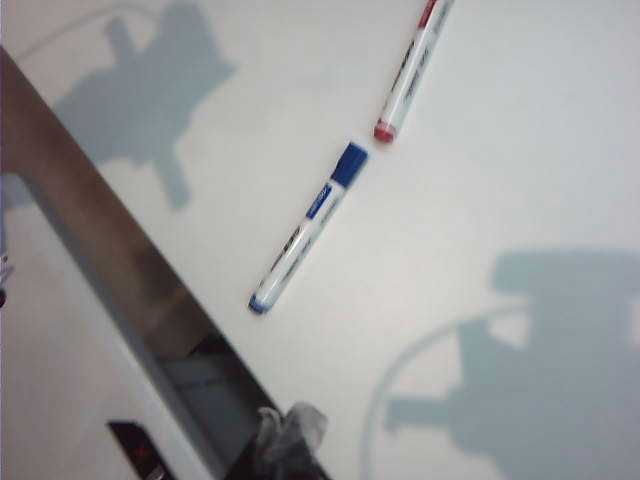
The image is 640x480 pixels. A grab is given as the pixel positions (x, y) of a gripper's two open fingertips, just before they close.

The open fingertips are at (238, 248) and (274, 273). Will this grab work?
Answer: No

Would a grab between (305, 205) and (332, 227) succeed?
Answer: Yes

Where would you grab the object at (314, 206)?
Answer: [[290, 219], [328, 244]]

